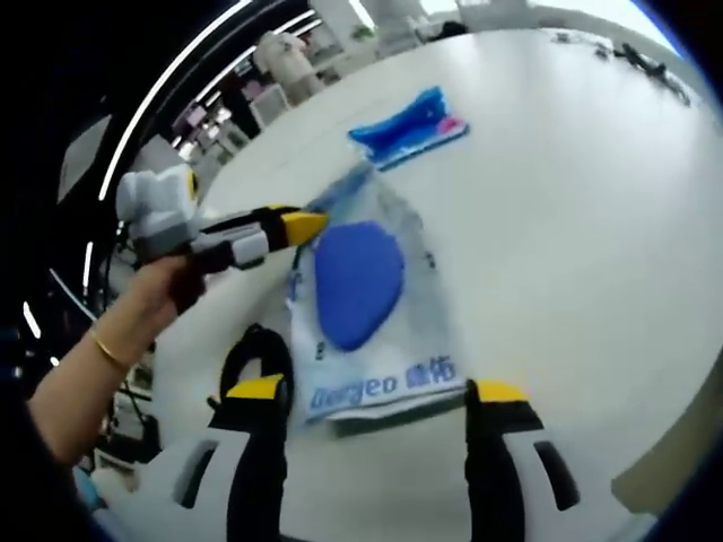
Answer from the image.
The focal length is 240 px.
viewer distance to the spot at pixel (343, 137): 344 millimeters
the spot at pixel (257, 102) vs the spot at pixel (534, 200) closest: the spot at pixel (534, 200)
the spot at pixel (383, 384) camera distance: 123 millimeters
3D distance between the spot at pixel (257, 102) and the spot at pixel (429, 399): 2398 millimeters
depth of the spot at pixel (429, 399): 112 millimeters
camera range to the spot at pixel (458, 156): 204 millimeters
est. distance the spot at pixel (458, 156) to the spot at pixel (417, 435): 235 millimeters
